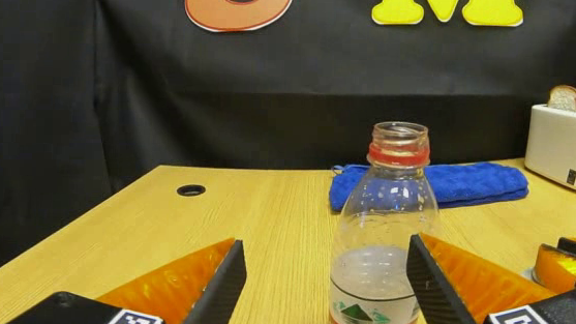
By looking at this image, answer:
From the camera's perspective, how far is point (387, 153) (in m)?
0.146

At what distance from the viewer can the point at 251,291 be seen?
30.8 cm

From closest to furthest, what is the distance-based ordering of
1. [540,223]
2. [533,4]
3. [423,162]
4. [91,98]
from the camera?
[423,162] → [540,223] → [533,4] → [91,98]

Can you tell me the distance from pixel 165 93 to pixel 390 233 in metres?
0.651

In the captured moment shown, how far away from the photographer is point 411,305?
0.519 ft

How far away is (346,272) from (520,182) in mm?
416

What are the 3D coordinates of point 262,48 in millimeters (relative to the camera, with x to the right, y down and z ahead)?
(-56, -253, 618)

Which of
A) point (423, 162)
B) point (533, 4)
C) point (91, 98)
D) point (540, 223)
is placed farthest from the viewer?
point (91, 98)

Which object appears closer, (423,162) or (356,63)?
(423,162)

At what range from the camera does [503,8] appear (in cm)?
49.7

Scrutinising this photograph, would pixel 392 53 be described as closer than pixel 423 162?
No

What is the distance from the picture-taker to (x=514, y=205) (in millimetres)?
412

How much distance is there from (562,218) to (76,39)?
0.984 metres

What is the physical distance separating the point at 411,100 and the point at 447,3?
0.240 m

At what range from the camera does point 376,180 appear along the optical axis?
0.504ft

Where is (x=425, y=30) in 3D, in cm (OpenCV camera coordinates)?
(26.5, -28.5, 55.3)

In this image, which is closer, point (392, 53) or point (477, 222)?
point (477, 222)

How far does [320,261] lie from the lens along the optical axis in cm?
35.8

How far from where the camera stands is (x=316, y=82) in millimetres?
616

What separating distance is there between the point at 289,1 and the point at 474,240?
0.581m

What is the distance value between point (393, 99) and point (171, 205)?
455mm

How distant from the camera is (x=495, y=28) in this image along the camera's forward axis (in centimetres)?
51.5

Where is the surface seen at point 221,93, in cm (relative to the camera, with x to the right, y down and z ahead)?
(-13.8, -15.4, 65.5)
